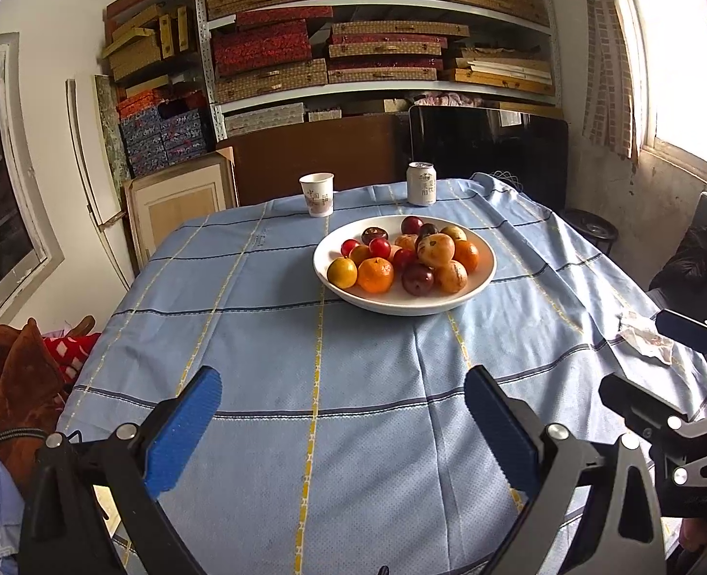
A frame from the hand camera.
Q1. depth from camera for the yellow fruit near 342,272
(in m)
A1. Looks like 0.353m.

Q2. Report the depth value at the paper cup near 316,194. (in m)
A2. Roughly 0.596m.

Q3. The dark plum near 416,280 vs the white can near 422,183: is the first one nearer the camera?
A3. yes

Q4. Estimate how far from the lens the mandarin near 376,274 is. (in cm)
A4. Maybe 35.8cm.

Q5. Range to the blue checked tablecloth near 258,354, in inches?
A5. It's 12.6in away.

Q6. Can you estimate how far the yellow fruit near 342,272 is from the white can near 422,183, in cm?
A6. Roughly 36.0cm.

